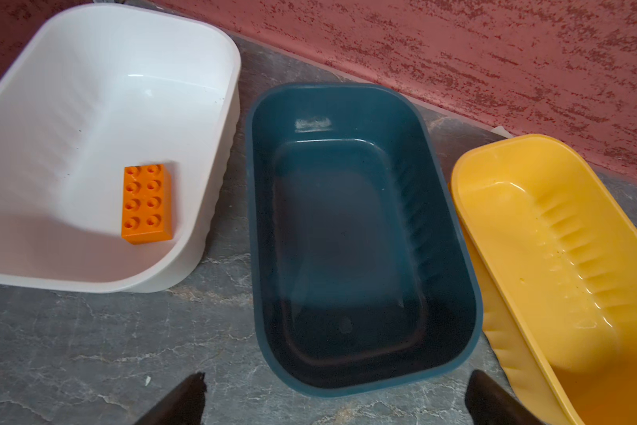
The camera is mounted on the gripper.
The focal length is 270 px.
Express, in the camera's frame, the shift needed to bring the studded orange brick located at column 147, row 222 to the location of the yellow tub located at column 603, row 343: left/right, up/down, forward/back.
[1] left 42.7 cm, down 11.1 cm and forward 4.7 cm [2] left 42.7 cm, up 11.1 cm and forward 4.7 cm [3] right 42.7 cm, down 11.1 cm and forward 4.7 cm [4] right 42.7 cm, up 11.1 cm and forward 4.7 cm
[3] right 42.7 cm, down 11.1 cm and forward 4.7 cm

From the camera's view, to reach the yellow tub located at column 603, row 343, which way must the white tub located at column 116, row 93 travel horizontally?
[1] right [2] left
[1] right

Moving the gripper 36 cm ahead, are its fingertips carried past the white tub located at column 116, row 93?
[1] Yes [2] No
[1] Yes

